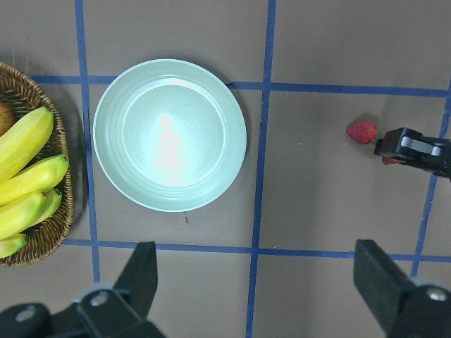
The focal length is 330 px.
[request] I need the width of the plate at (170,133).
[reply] 19.6 cm, roughly.
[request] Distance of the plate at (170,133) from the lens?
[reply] About 43.9 cm from the camera.
